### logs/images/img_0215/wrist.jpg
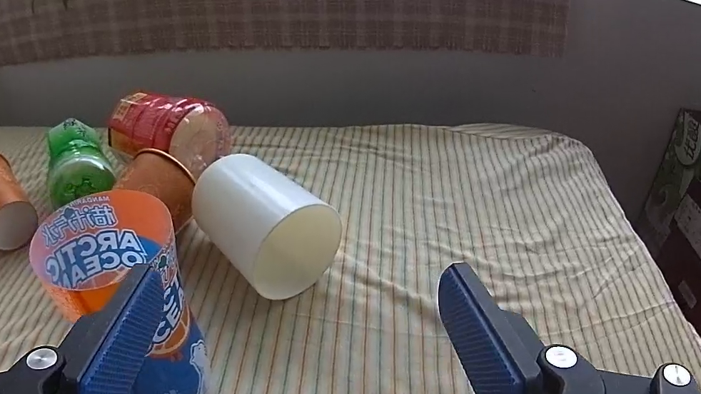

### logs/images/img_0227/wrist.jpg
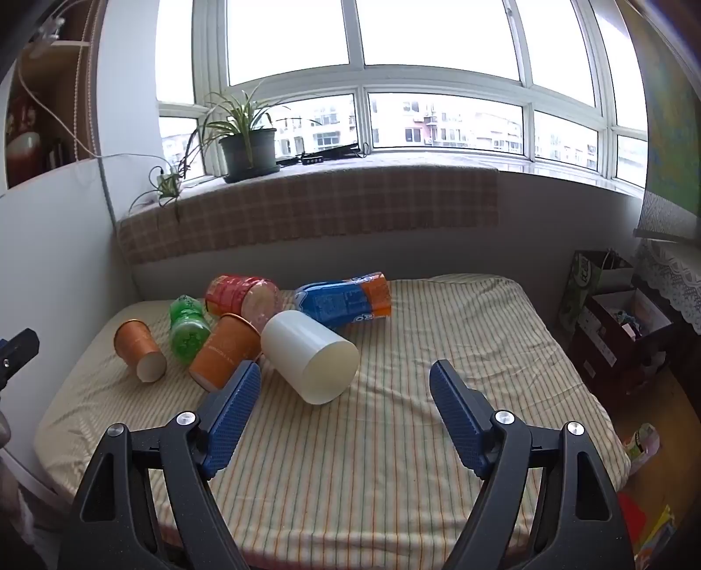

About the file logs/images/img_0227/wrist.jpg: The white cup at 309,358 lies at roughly 8.9 inches from the camera.
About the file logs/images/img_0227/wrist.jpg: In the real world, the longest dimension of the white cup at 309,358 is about 4.3 inches.
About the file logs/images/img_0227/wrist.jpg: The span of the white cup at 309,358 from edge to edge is 2.6 inches.
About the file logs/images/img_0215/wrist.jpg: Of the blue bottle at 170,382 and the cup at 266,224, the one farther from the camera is the cup.
